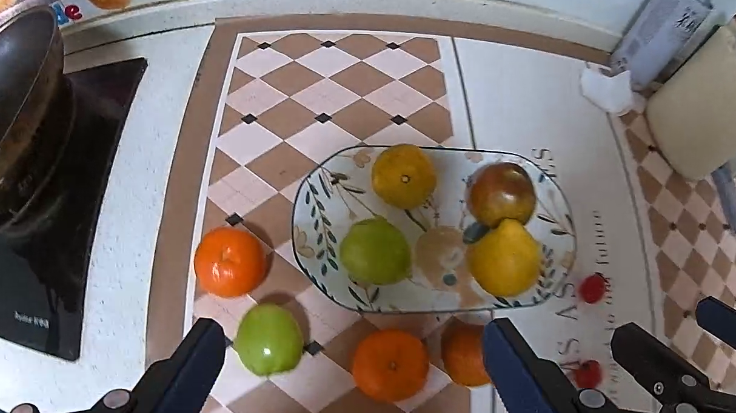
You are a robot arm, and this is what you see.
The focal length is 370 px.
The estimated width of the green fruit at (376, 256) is 2 inches.
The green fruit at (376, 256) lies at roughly 11 inches from the camera.
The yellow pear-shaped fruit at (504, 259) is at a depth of 11 inches.
